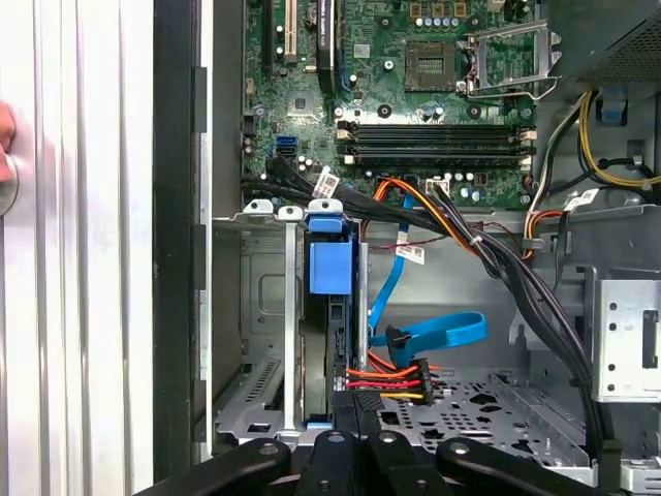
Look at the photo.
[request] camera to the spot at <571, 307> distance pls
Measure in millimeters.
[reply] 344
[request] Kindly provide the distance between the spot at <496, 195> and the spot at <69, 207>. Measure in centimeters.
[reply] 38.1
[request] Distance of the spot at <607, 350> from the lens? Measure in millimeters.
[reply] 199
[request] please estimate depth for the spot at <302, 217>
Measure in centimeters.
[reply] 20.6
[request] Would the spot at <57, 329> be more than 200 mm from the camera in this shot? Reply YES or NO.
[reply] YES.
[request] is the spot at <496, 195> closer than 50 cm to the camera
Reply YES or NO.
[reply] YES.
